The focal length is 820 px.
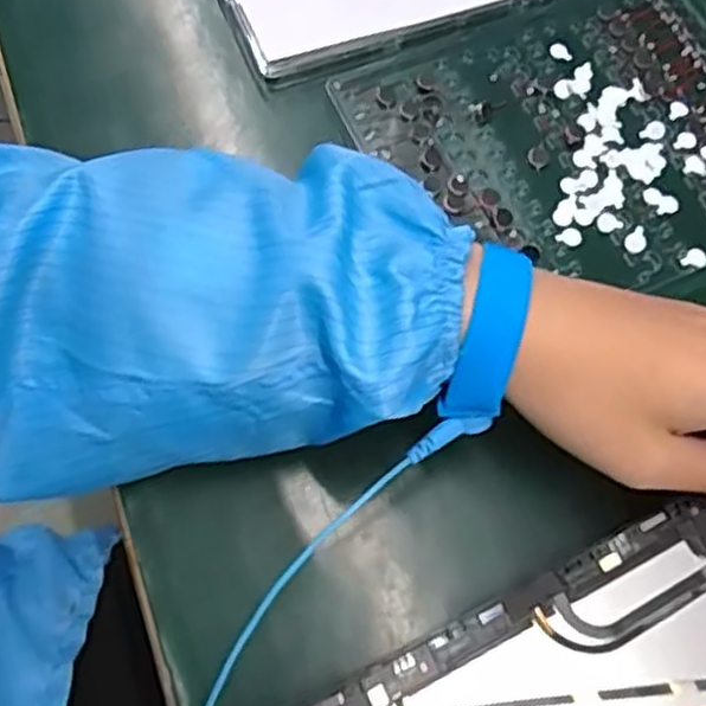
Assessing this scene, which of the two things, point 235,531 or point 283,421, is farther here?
point 235,531

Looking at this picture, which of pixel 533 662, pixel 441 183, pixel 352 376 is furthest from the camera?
pixel 441 183

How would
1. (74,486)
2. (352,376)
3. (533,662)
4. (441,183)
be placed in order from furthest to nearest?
(441,183)
(74,486)
(533,662)
(352,376)

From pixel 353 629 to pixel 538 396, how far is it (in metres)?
0.113

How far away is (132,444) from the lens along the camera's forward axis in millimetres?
306

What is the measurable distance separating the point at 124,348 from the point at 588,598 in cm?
18.6

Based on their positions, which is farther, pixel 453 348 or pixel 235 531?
pixel 235 531

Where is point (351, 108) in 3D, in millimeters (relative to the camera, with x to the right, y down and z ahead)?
(-1, -122, 399)

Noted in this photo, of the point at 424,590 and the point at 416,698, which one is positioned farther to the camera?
the point at 424,590

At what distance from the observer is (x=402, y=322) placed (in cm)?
26.9

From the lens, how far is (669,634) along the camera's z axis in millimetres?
299

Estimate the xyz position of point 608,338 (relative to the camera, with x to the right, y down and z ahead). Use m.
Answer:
(0.087, -0.006, 0.282)

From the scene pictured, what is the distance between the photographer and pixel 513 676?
29.2 cm

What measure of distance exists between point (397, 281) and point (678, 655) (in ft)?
0.531

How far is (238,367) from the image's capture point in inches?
10.88

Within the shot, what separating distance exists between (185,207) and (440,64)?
0.188 m

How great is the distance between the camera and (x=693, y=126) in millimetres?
402

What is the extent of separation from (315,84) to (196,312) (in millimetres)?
173

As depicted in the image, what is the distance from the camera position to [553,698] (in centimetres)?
29.0

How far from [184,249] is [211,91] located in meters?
0.156

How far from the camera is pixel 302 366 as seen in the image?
28.3cm

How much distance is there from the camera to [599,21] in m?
0.424

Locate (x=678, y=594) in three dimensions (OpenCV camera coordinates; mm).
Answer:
(116, 85, 304)
